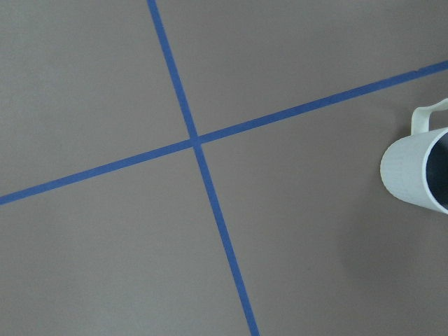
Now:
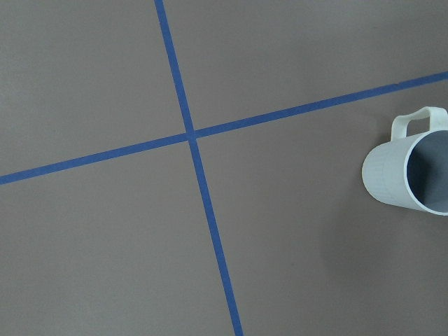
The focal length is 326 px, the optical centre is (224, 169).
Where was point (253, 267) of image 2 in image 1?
[267, 274]
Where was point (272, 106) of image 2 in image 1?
[279, 105]
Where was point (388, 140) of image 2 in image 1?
[409, 134]
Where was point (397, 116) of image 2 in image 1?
[417, 108]
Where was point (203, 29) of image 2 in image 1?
[201, 28]
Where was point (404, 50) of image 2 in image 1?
[423, 31]
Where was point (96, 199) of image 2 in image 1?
[106, 211]
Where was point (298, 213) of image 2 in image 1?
[312, 217]
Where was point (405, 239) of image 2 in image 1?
[431, 239]
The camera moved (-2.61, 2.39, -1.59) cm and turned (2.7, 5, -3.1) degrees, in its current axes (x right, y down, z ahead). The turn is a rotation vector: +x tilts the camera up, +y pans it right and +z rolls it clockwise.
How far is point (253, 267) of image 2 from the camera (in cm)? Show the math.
Same point in image 1: (267, 274)
Lens distortion: small
With the camera's turn undone = (267, 274) rotated by (-2.7, -5, 3.1) degrees = (233, 292)
Shift in y = 292 − 267 = 25 px
Pixels from centre = 292 − 169 = 123 px
Depth = (focal length × move down − pixels from centre × move ahead) / shift = (326 × 2.39 − 123 × (-1.59)) / 25 = (779.14 − (-195.57)) / 25 = 974.71 / 25 = 39.0 cm
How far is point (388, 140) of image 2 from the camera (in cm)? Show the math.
Same point in image 1: (409, 134)
Lens distortion: small
With the camera's turn undone = (409, 134) rotated by (-2.7, -5, 3.1) degrees = (374, 159)
Shift in y = 159 − 140 = 19 px
Pixels from centre = 159 − 169 = -10 px
Depth = (focal length × move down − pixels from centre × move ahead) / shift = (326 × 2.39 − (-10) × (-1.59)) / 19 = (779.14 − 15.9) / 19 = 763.24 / 19 = 40.2 cm
